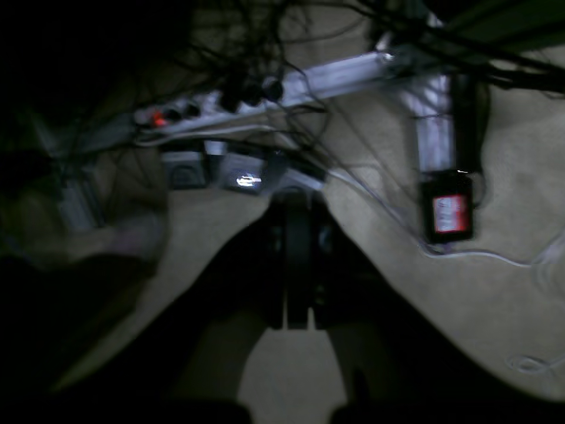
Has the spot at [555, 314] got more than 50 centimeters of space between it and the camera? nope
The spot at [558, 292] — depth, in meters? 0.270 meters
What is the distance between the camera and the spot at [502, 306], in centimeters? 27.9 centimeters
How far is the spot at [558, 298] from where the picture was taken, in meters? 0.271 meters
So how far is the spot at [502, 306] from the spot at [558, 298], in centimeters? 4.8 centimeters
